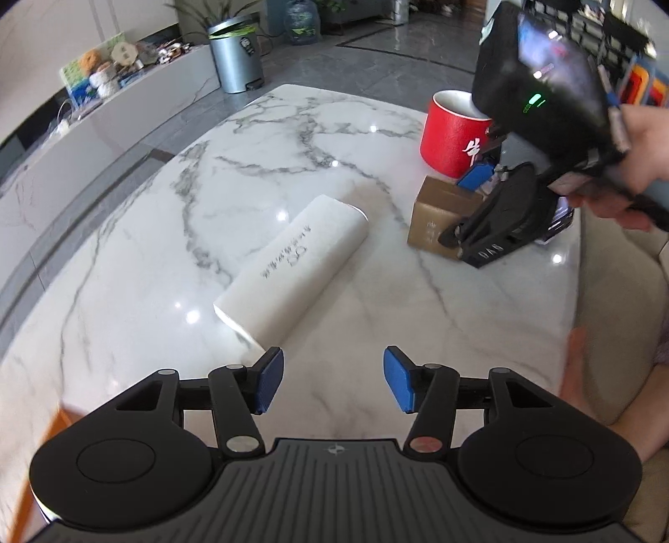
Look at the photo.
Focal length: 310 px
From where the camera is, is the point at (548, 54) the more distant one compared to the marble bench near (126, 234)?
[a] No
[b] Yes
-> a
